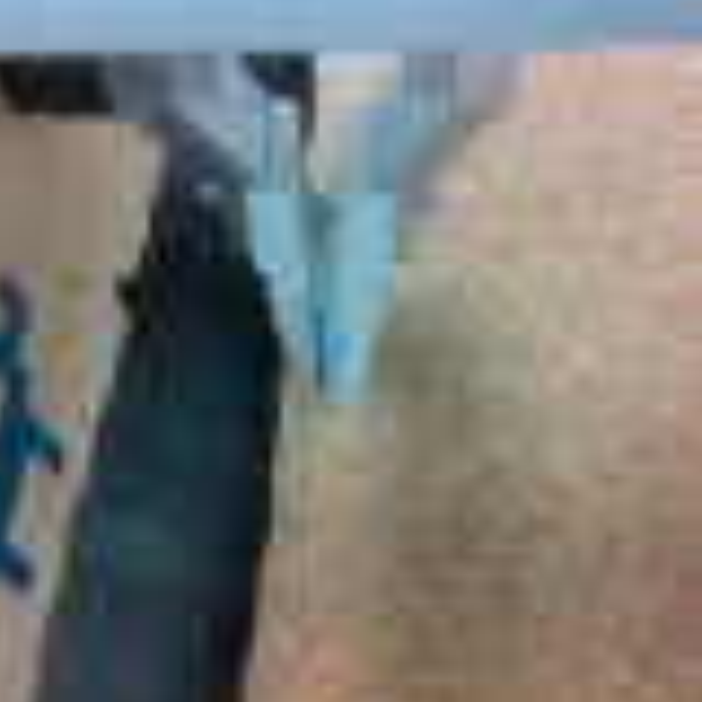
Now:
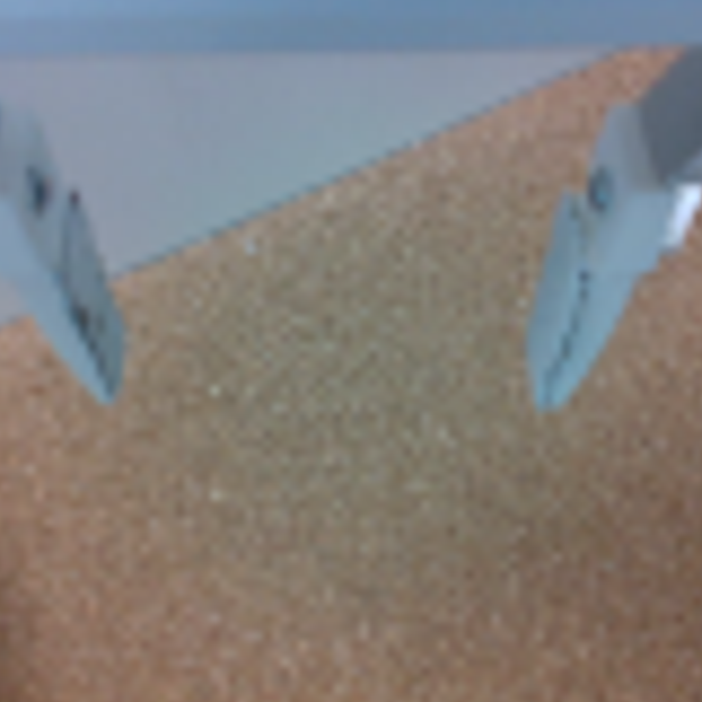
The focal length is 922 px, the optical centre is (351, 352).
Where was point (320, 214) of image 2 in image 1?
out of view
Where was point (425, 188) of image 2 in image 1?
out of view
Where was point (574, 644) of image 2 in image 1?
out of view
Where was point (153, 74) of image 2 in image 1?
out of view
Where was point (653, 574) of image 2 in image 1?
out of view
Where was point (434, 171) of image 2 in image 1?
out of view
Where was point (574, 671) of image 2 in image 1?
out of view
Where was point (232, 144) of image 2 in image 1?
out of view
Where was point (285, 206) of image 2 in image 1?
out of view
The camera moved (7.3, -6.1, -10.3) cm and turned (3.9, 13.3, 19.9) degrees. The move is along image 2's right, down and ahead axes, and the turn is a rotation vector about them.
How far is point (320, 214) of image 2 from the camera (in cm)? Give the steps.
Same point in image 1: out of view, so can't triangulate
Depth ≈ 49.8 cm
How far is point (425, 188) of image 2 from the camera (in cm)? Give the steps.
Same point in image 1: out of view, so can't triangulate
Depth ≈ 48.8 cm
